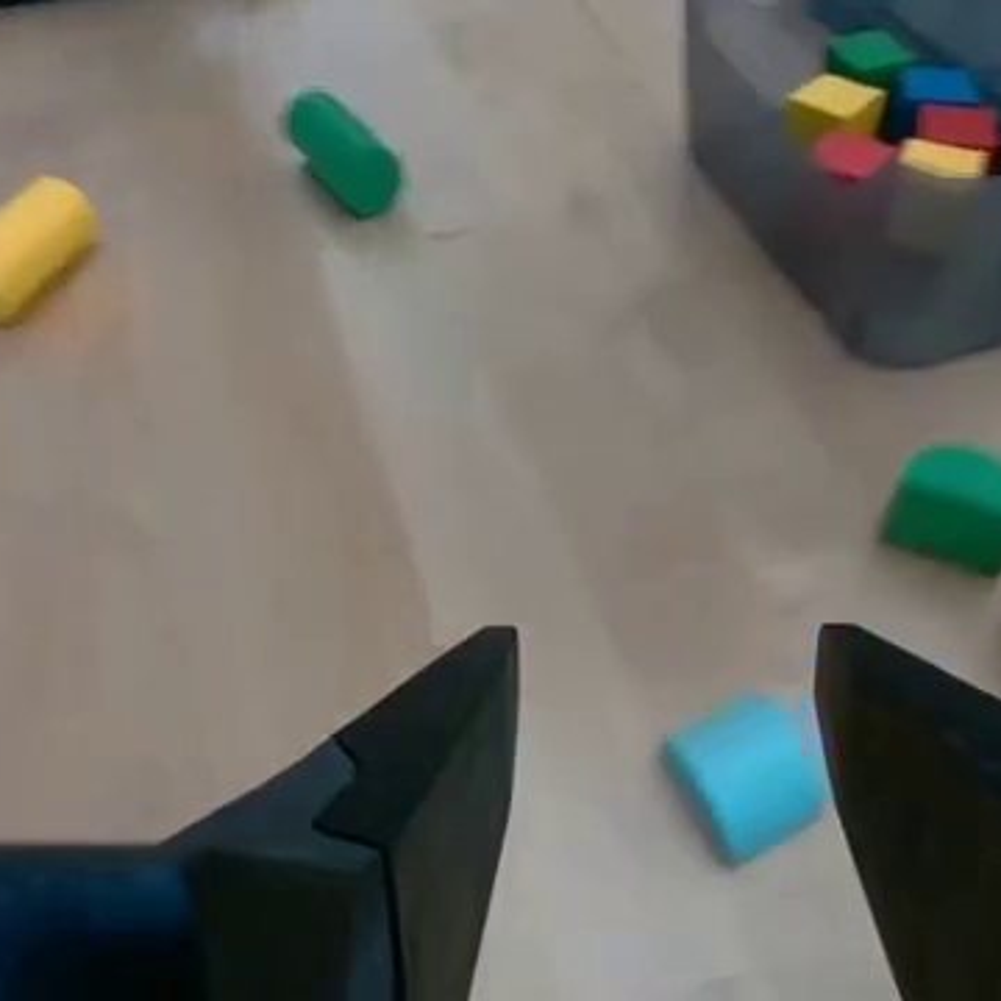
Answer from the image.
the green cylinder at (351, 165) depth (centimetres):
37.4
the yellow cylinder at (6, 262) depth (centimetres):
33.7
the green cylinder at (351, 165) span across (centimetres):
3.1
